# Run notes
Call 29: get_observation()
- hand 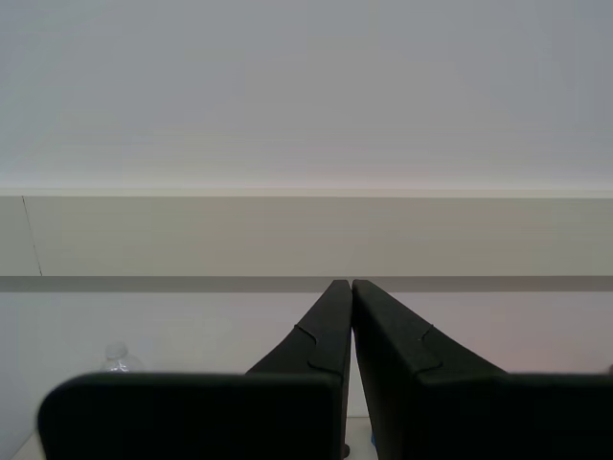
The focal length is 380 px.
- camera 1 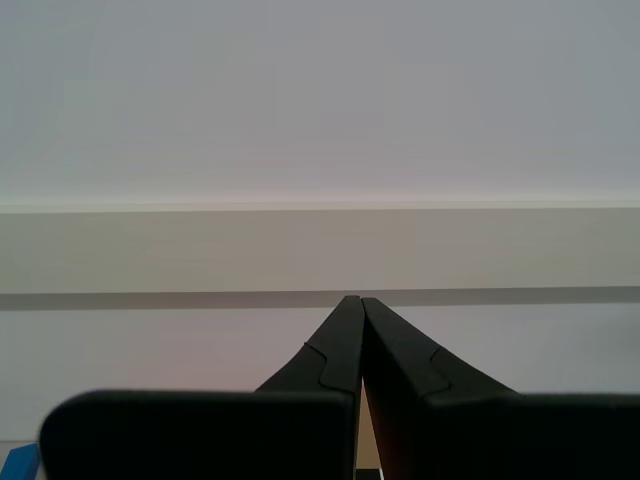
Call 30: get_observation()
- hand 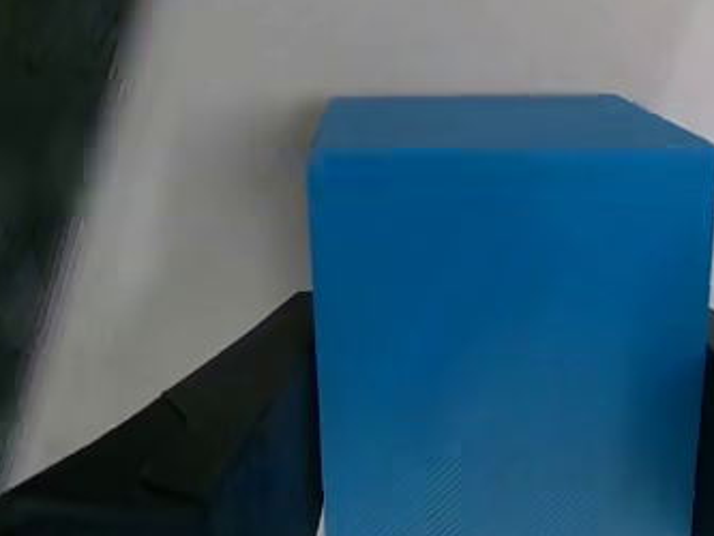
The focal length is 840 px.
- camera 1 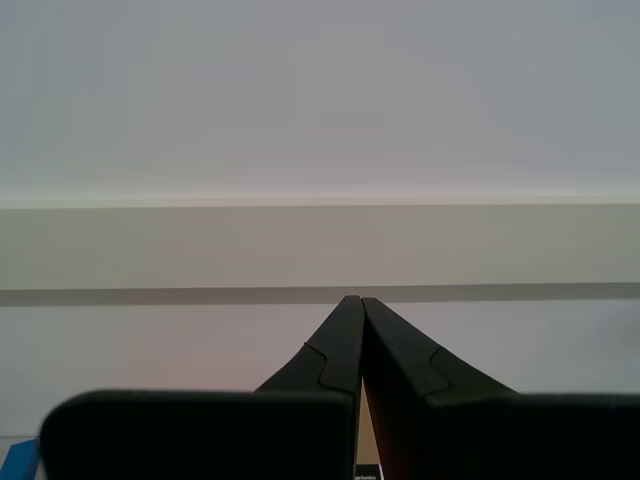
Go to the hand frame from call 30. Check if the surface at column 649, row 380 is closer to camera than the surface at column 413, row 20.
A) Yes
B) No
A
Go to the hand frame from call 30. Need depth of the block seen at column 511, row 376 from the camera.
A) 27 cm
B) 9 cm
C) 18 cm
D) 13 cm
B
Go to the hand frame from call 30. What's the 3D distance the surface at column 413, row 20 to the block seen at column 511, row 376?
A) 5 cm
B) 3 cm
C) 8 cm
A
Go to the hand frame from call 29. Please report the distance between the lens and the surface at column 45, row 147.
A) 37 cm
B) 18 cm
A
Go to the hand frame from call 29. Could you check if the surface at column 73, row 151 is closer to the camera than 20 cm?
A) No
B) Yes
A
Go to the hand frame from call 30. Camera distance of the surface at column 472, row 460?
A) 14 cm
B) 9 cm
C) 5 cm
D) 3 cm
B
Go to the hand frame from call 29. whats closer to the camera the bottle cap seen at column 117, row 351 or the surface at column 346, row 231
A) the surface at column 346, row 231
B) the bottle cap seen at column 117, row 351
A
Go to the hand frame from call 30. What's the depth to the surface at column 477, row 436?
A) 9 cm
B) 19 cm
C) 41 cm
A
